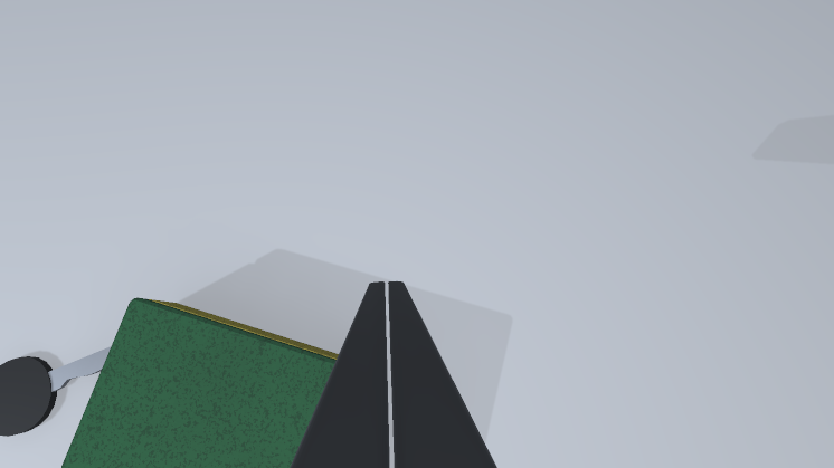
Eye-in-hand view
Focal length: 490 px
The lateral and vertical move bringing the gripper in line with the sponge is 59 mm left and 53 mm down.
Comparing distances from the fingertips to the spot at pixel (806, 365) and to the spot at pixel (202, 382), the shorter one belongs to the spot at pixel (202, 382).
For the TCP to aim directly at the key, the required in-plane correction is 133 mm left and 75 mm down.
